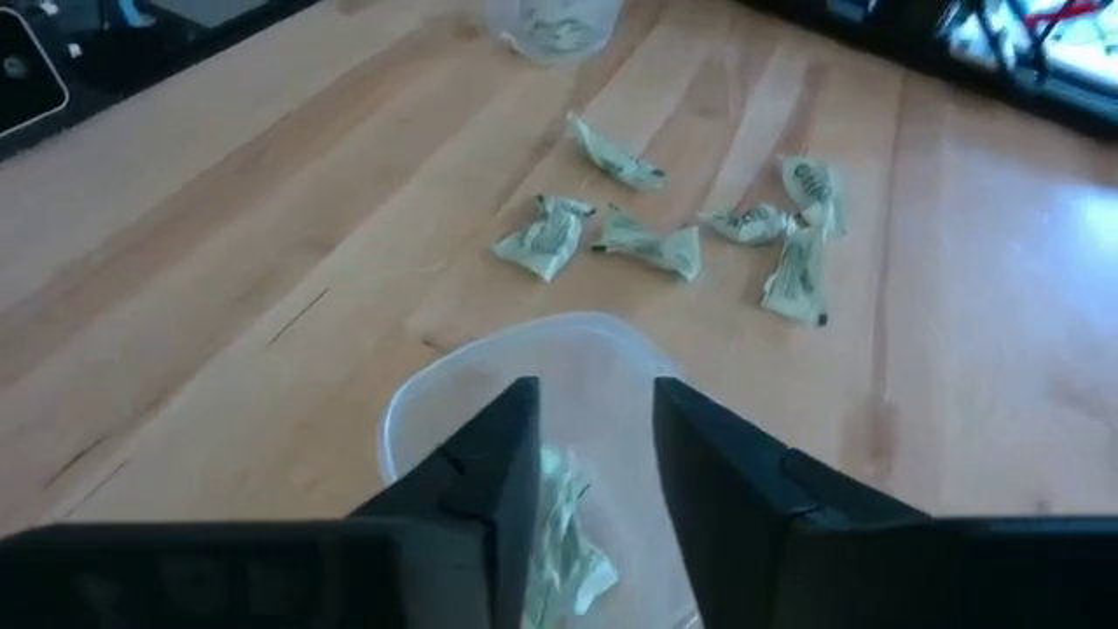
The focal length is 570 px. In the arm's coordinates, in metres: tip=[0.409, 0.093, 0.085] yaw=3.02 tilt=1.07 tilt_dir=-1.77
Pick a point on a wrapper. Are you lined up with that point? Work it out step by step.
Wrapper: pixel (563, 532)
Going straight down, the gripper lands at: (556, 539)
Offset right in the image ≈ 0.003 m
Offset up in the image ≈ 0.003 m
Image right, in the arm's axes = (cos(yaw), sin(yaw)) = (cos(3.02), sin(3.02)) = (-0.993, 0.121)
Image up, in the arm's axes = (-sin(yaw), cos(yaw)) = (-0.121, -0.993)
Move = offset right · image right + offset up · image up = 0.003 · (-0.993, 0.121) + 0.003 · (-0.121, -0.993) = (-0.003, -0.003) m
Goal = tip + move = (0.409, 0.093) + (-0.003, -0.003) = (0.406, 0.090) m
Distance to move = √((-0.003)² + (-0.003)²) = 0.004 m
Lined up (within 0.02 m)? 0.004 < 0.02, so yes
